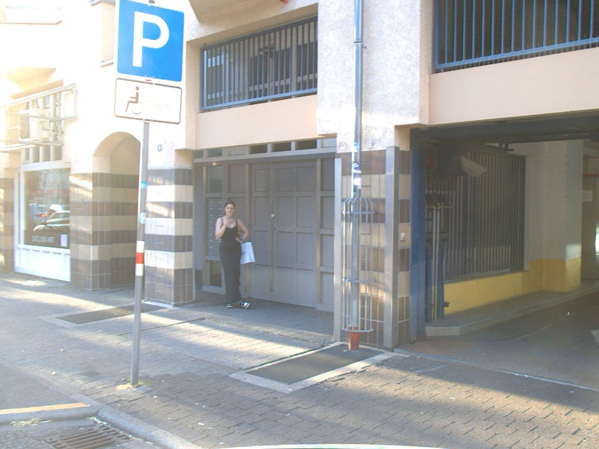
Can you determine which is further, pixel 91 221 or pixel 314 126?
pixel 91 221

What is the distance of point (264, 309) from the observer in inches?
353

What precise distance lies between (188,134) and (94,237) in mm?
3164

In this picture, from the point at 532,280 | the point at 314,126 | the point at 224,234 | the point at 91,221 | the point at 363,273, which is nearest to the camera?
the point at 363,273

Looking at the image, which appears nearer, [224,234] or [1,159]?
[224,234]

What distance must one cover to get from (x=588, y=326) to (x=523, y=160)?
2.99 m

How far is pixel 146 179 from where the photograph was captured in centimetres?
957

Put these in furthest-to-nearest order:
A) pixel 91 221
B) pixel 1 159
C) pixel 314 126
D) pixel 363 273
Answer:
1. pixel 1 159
2. pixel 91 221
3. pixel 314 126
4. pixel 363 273

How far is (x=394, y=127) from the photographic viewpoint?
6.40 metres

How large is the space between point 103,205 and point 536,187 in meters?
7.49

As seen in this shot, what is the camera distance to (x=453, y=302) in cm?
790

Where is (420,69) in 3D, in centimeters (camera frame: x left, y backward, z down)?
(-123, -615, -152)

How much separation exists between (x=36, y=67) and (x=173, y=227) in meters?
4.98

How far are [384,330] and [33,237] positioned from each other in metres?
9.96

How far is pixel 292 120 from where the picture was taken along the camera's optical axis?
25.0 ft

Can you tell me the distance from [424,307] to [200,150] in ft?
13.8

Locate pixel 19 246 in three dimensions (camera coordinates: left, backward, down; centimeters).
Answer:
(628, -1364, 47)

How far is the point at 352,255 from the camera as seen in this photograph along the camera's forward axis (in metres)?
6.79

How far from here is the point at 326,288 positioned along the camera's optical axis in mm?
8964

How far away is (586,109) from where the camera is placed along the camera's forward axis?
5.20 metres

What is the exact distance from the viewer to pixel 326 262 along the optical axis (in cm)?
901

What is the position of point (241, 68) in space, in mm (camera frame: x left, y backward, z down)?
(817, -8479, -2086)

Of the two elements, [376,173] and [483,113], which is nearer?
[483,113]
